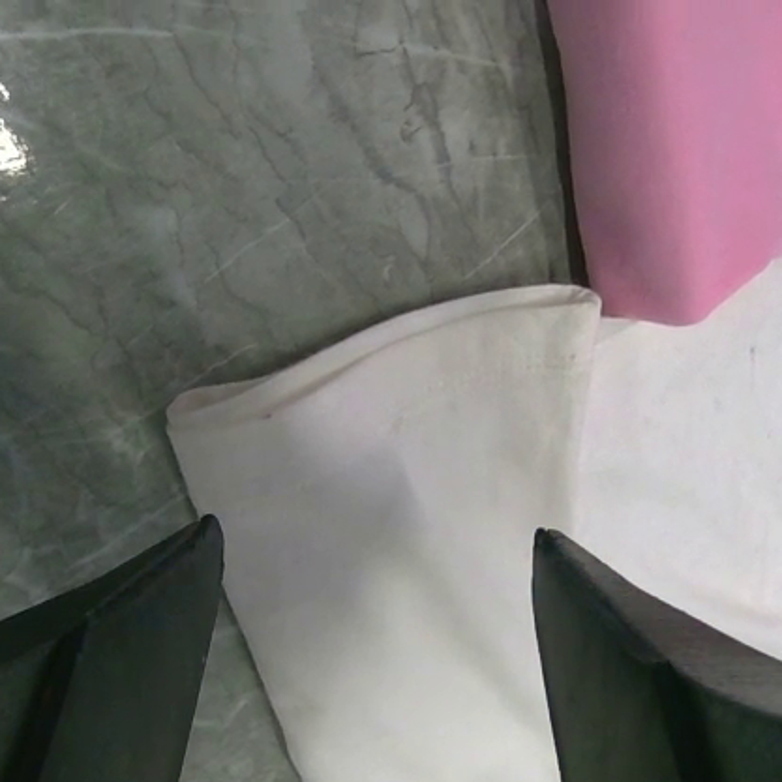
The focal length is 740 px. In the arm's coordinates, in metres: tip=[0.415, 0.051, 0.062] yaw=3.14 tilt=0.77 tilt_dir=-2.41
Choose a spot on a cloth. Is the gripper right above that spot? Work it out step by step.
Cloth: pixel (734, 122)
Going straight down, the gripper lands at: (275, 467)
Offset right in the picture: about 0.112 m
Offset up in the picture: about 0.081 m
Picture right, in the arm's axes = (cos(yaw), sin(yaw)) = (cos(3.14), sin(3.14)) = (-1.000, 0.002)
Picture up, in the arm's axes = (-sin(yaw), cos(yaw)) = (-0.002, -1.000)
Move = offset right * picture right + offset up * picture up = 0.112 * (-1.000, 0.002) + 0.081 * (-0.002, -1.000) = (-0.112, -0.081) m
Target = tip + move = (0.415, 0.051) + (-0.112, -0.081) = (0.303, -0.030) m
Distance to move = sqrt((-0.112)^2 + (-0.081)^2) = 0.138 m
Lined up (within 0.02 m)? 0.138 >= 0.02, so no
